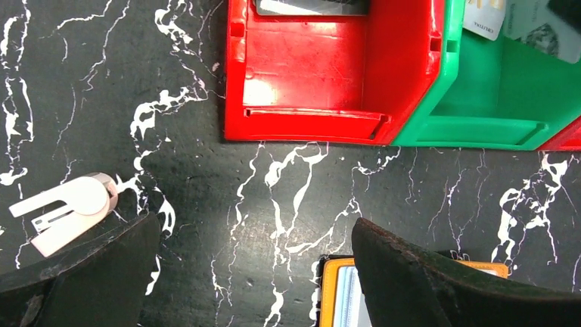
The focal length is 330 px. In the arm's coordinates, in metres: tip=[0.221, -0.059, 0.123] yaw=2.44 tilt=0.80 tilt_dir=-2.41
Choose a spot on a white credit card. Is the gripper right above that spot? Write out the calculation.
White credit card: pixel (534, 26)
Where the gripper would land: (234, 195)
Offset right in the picture ≈ 0.197 m
Offset up in the picture ≈ 0.118 m
Picture right, in the arm's axes = (cos(yaw), sin(yaw)) = (cos(2.44), sin(2.44)) = (-0.764, 0.645)
Picture up, in the arm's axes = (-sin(yaw), cos(yaw)) = (-0.645, -0.764)
Move = offset right × picture right + offset up × picture up = 0.197 × (-0.764, 0.645) + 0.118 × (-0.645, -0.764) = (-0.227, 0.037) m
Goal = tip + move = (0.221, -0.059) + (-0.227, 0.037) = (-0.006, -0.022) m
Distance to move = √((-0.227)² + 0.037²) = 0.230 m
Lined up (within 0.02 m)? 0.230 ≥ 0.02, so no
